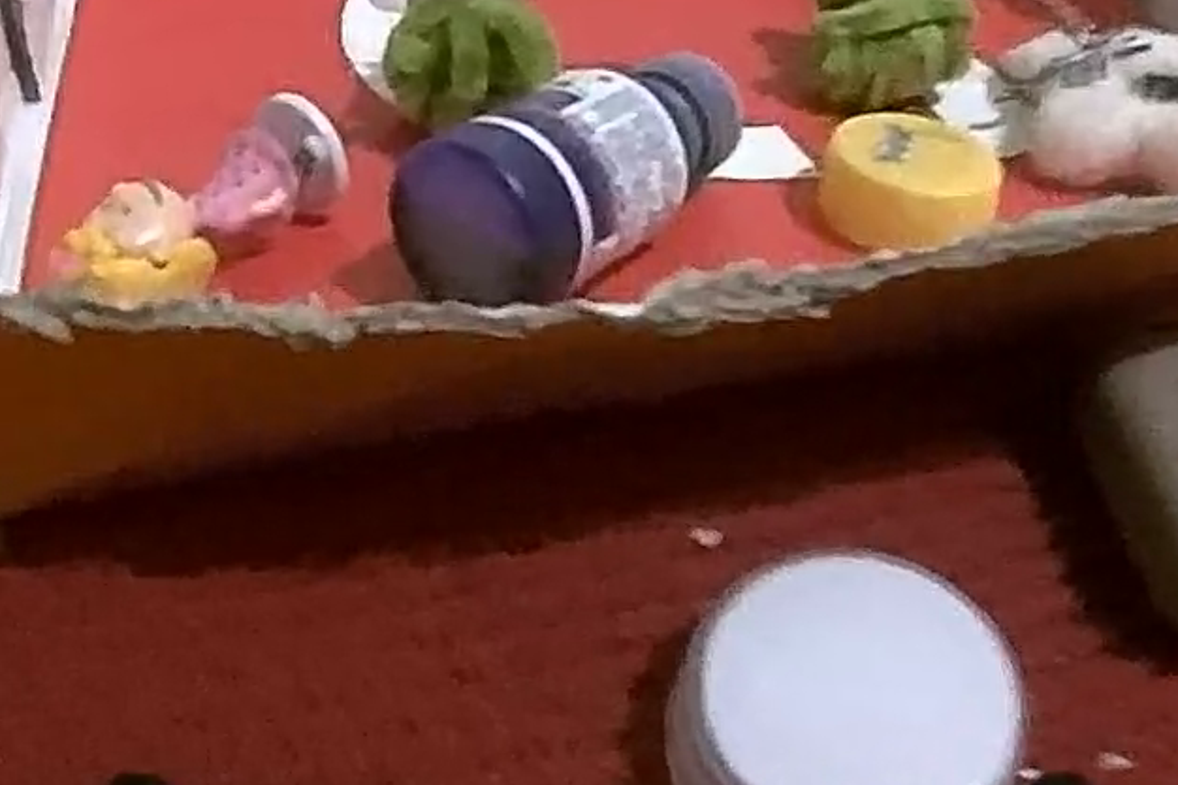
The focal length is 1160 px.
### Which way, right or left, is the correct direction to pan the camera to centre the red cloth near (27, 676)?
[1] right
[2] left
2

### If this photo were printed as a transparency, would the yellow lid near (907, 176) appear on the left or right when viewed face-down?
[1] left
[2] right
1

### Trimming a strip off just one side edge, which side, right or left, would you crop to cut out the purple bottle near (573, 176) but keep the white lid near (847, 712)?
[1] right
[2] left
2

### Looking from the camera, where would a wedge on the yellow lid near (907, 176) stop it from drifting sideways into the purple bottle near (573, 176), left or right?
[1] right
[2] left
2

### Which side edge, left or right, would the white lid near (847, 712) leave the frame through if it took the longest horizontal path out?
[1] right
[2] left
2

